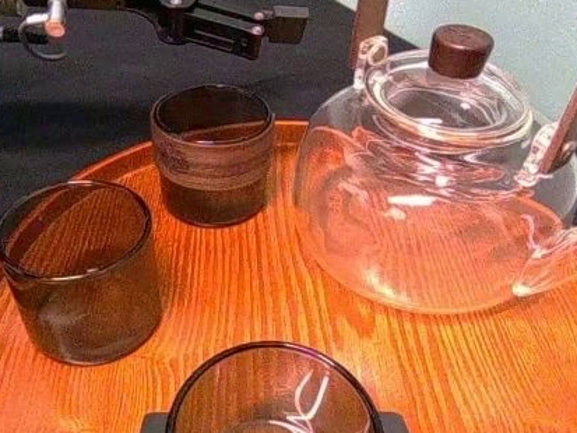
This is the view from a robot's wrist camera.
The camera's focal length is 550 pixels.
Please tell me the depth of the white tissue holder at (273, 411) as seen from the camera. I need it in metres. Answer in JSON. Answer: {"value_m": null}
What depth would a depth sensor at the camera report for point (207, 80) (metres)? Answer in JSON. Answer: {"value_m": 0.494}
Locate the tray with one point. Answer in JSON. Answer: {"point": [530, 386]}
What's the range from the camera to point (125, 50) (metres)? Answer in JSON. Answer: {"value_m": 0.536}
